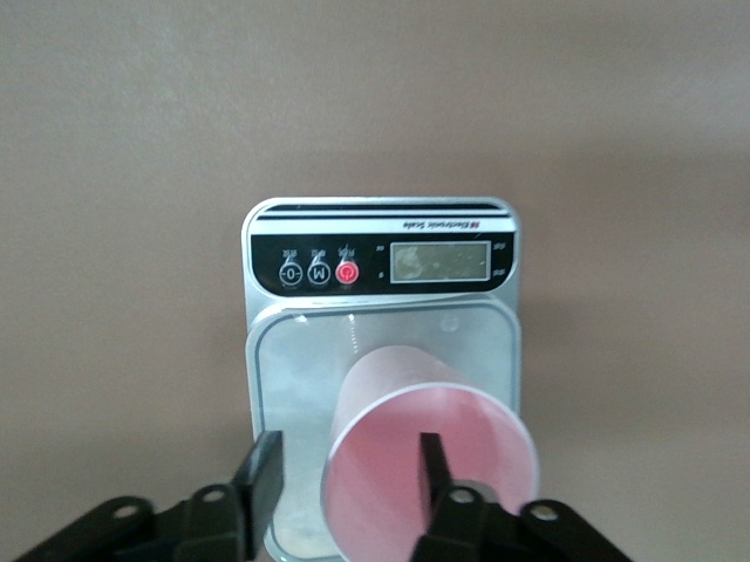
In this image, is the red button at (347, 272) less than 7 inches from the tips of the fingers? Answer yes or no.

Yes.

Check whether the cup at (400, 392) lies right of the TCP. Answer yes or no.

Yes.

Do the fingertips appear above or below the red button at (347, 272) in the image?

Below.

